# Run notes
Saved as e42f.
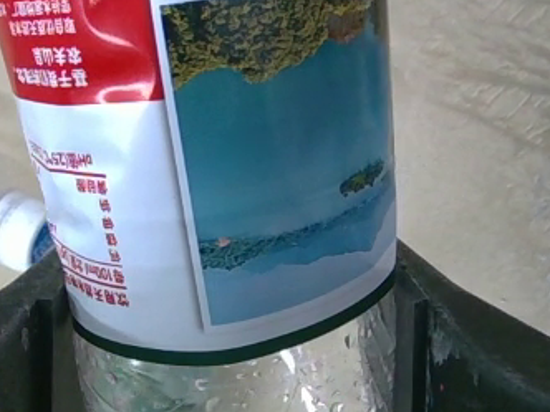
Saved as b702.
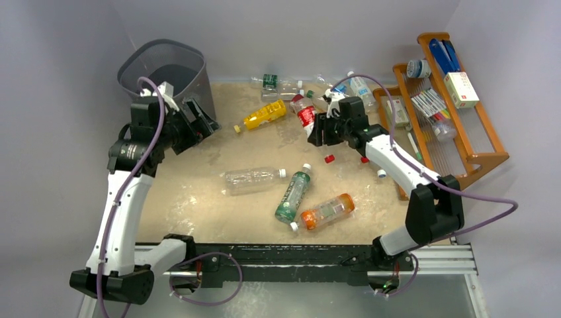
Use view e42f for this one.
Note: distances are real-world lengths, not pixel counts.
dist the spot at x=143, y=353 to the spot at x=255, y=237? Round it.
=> 1 inch
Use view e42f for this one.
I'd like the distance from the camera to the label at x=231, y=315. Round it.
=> 4 inches
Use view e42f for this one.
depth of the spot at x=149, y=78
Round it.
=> 3 inches
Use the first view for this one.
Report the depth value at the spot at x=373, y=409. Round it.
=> 5 inches
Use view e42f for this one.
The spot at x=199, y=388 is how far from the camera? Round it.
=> 4 inches
